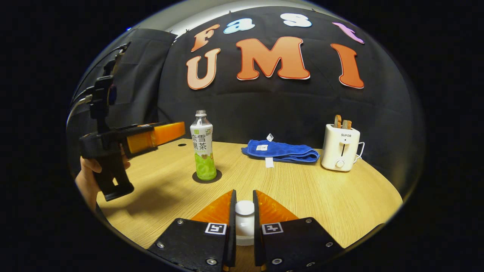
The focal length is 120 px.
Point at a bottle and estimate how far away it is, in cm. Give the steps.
Pixel: (202, 151)
Endpoints: (193, 146), (212, 144)
Apparent size = sqrt((212 - 193)^2 + (146 - 144)^2) = 19 px
Physical size ≈ 4.9 cm
Depth = focal length * physical size / apparent size = 120 * 4.9 / 19 = 30.9 cm
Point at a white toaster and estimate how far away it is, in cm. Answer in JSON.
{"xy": [340, 149], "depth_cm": 28.7}
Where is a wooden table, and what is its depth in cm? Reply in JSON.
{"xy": [321, 197], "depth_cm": 21.0}
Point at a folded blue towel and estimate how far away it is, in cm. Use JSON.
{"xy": [281, 151], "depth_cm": 47.4}
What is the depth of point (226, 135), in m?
0.712
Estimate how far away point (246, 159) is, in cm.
47.4
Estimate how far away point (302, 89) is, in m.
0.466
